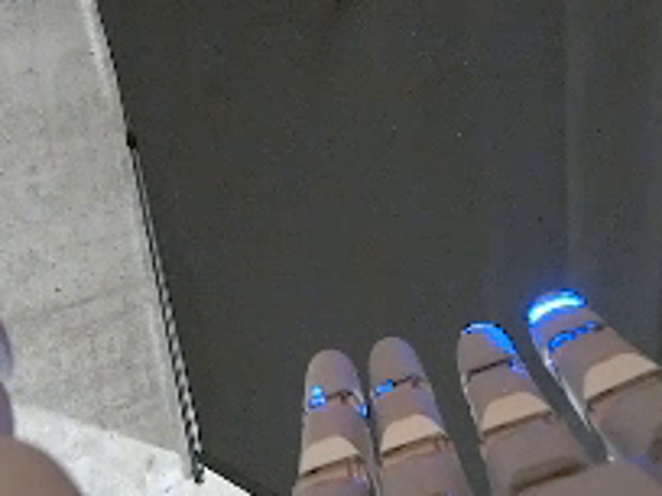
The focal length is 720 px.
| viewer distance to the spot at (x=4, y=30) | 96.4 cm |
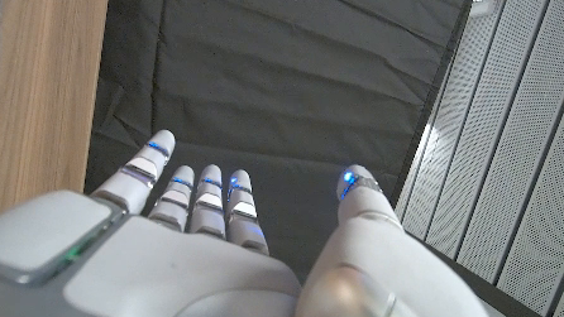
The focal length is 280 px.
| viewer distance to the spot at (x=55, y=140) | 34.1 cm |
